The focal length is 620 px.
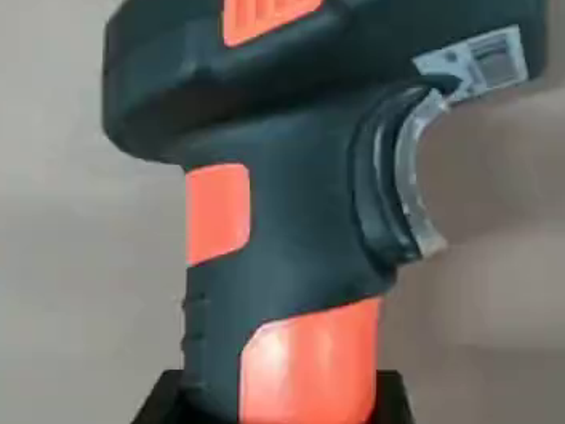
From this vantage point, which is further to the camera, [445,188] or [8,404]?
[8,404]

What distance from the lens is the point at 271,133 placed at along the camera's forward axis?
0.129m

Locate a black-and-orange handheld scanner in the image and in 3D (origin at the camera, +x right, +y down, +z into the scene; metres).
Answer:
[330,127], at (0.010, -0.017, 0.124)

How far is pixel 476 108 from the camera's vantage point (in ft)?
0.558

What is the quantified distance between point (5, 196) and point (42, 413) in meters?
0.076

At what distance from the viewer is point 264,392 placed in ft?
0.423

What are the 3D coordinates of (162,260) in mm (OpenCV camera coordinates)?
(-38, 15, 200)

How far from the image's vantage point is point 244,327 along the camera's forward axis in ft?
0.434

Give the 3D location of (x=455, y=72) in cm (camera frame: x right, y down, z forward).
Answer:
(3.3, -2.6, 11.4)

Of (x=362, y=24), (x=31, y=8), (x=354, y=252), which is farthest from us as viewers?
(x=31, y=8)

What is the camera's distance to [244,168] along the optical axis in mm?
132

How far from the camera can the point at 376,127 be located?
0.403 feet

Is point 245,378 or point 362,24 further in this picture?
point 245,378

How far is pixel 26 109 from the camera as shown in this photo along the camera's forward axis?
204 millimetres

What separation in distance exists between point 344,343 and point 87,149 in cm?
11.3

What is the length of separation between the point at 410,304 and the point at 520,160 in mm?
52

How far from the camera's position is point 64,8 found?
0.196 m

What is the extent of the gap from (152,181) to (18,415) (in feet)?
0.322
